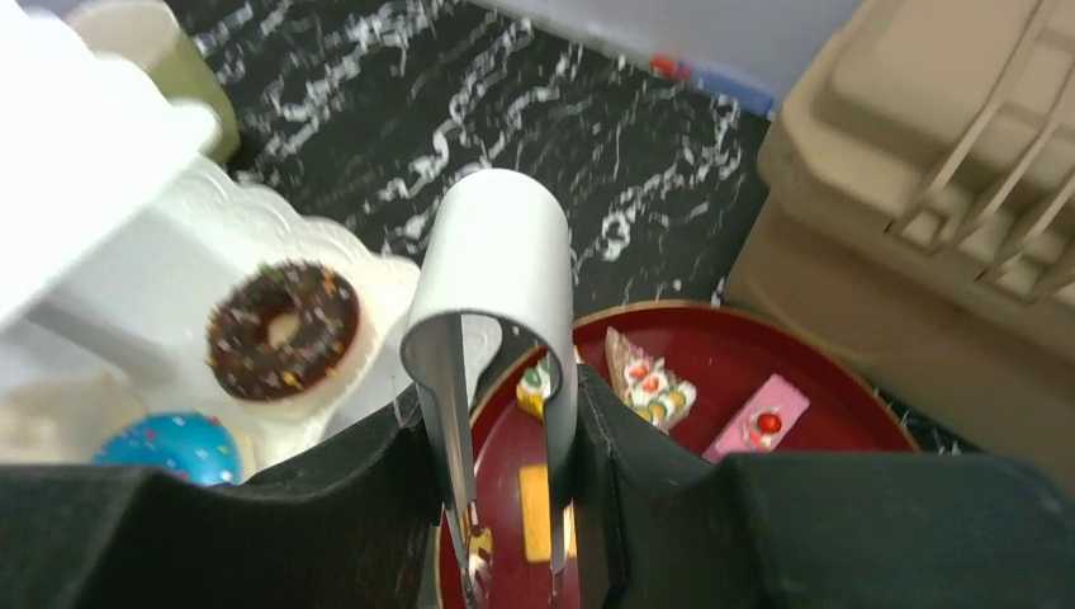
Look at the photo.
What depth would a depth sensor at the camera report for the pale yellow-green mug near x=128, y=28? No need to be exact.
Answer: It's 38 centimeters away.
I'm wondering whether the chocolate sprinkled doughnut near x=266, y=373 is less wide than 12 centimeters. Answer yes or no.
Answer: Yes
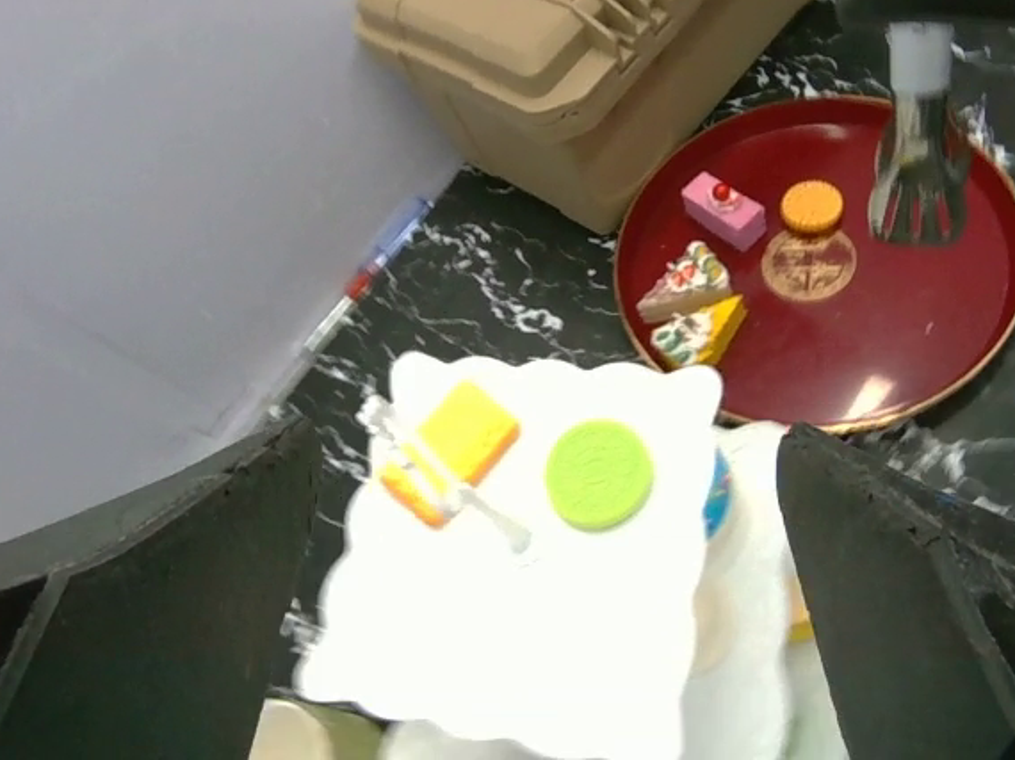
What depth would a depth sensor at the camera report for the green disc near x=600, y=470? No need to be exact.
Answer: It's 30 centimeters away.
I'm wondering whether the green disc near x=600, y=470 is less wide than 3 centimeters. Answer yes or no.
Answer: No
